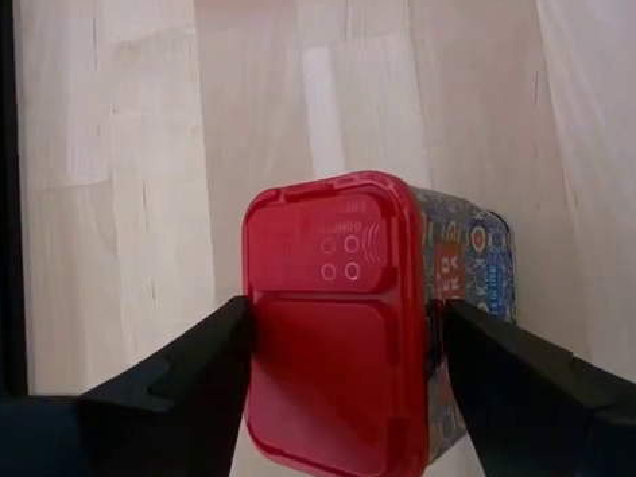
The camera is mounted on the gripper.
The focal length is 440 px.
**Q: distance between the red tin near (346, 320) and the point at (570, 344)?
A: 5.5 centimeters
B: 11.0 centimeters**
B

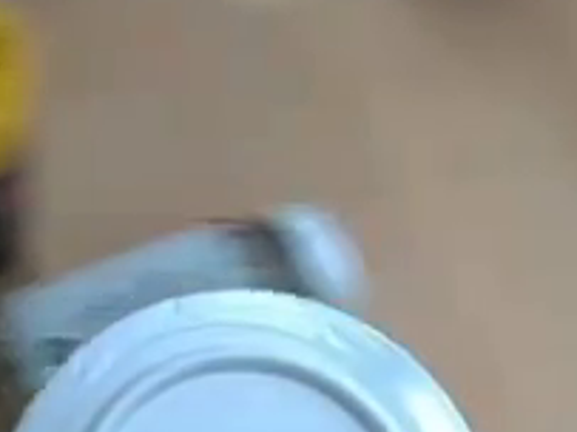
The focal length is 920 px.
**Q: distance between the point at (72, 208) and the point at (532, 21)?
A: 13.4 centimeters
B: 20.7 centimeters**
B

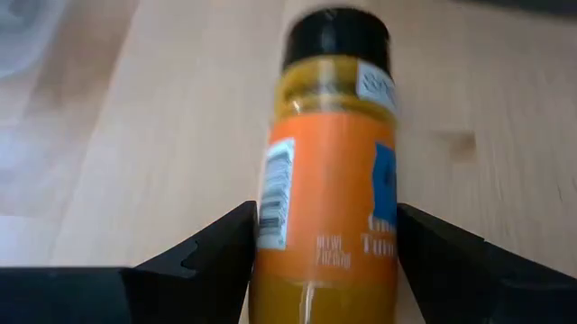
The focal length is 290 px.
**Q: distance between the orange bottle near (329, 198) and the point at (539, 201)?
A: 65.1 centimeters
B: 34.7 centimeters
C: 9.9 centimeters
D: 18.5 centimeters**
C

